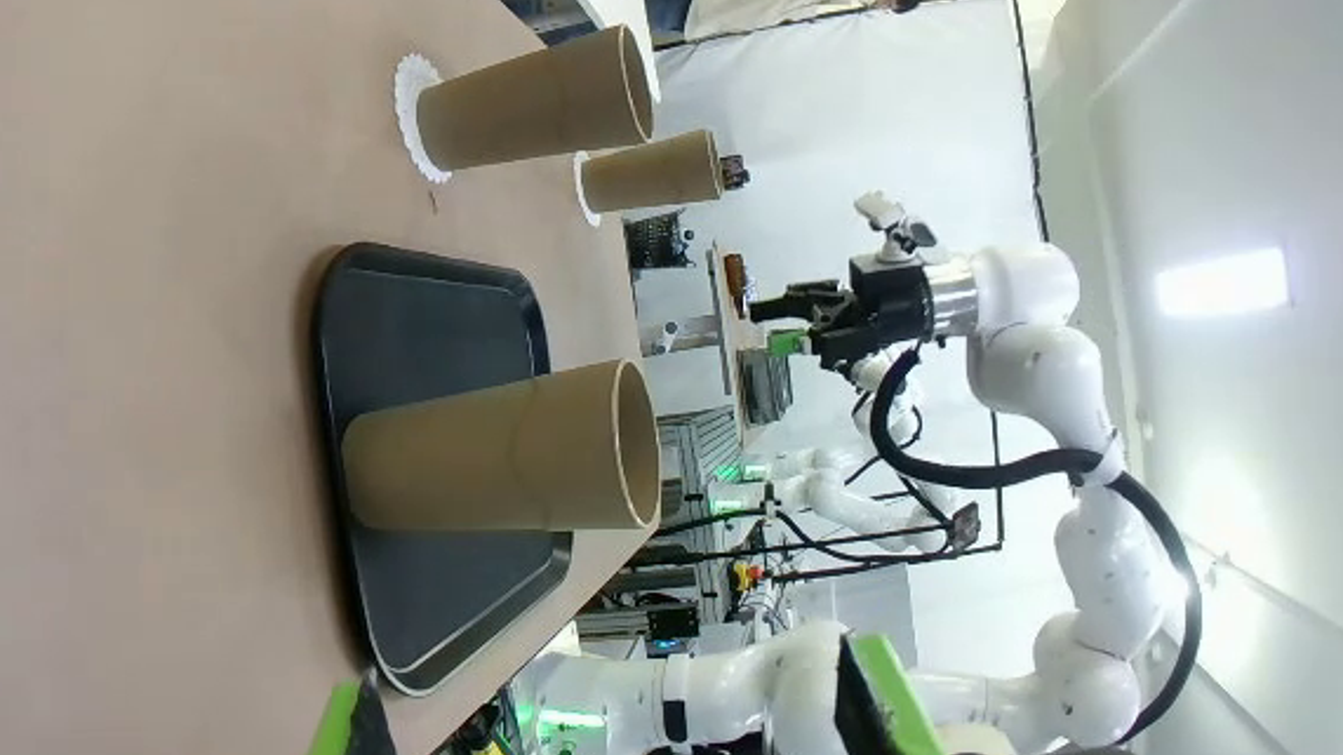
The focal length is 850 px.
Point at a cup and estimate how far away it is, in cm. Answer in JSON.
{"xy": [551, 450], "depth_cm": 38.4}
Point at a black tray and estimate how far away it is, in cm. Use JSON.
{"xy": [410, 325], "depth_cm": 53.5}
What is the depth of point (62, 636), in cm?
24.1
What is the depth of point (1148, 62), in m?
2.889
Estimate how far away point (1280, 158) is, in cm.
205.2
